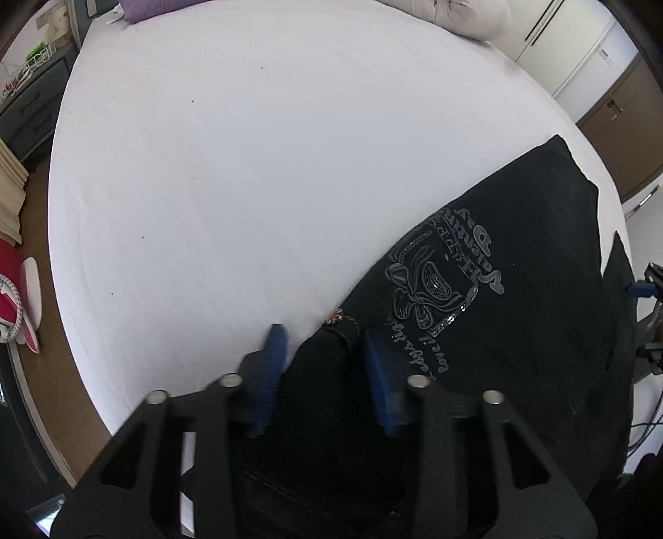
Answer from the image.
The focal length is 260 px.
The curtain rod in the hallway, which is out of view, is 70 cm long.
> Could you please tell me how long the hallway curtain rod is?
70 cm
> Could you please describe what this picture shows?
A two-fingered gripper is reaching over a black garment with a decorative design, which lies on a white bed in a room with cabinets and a door in the background.
> The white bed at x=248, y=166 — depth in inches?
6.9
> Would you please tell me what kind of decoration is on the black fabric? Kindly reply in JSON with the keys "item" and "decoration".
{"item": "black fabric", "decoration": "silvery-grey lettering and a bow-like design"}
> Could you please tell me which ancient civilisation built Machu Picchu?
Machu Picchu was built by the Inca civilisation.
